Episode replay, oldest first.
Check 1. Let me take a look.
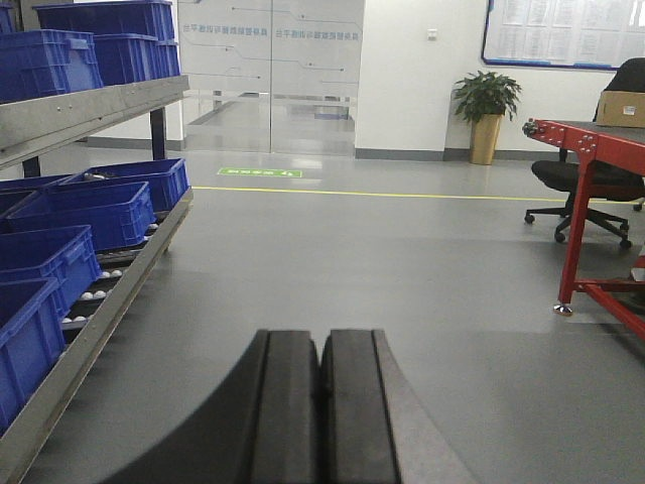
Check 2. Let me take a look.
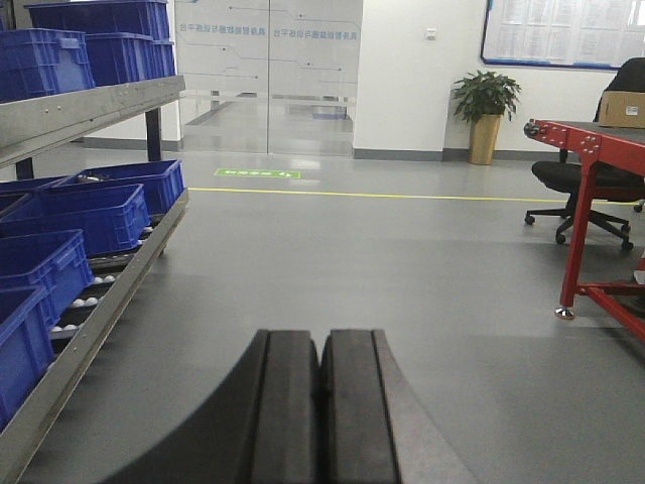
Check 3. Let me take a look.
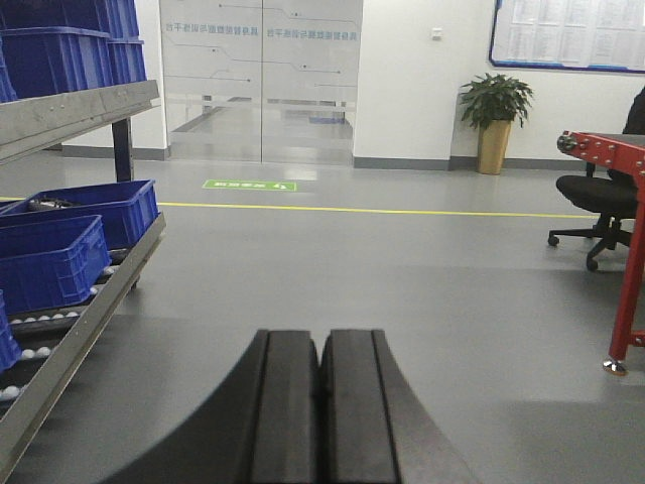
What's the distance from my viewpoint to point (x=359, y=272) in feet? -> Approximately 8.0 ft
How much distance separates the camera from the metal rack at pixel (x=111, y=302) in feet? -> Approximately 4.6 ft
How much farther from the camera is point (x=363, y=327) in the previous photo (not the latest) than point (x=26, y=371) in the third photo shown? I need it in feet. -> 2.9 ft
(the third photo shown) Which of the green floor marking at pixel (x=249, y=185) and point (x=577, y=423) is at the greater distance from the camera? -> The green floor marking at pixel (x=249, y=185)
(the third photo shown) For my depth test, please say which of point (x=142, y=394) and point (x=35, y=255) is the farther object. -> Point (x=142, y=394)
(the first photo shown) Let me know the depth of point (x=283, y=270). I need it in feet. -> Approximately 7.9 ft
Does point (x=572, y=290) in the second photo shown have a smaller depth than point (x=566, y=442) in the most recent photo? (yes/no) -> No
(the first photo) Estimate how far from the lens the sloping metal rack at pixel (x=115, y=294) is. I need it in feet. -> Approximately 4.5 ft
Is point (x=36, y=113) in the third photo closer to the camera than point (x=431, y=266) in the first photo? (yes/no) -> Yes
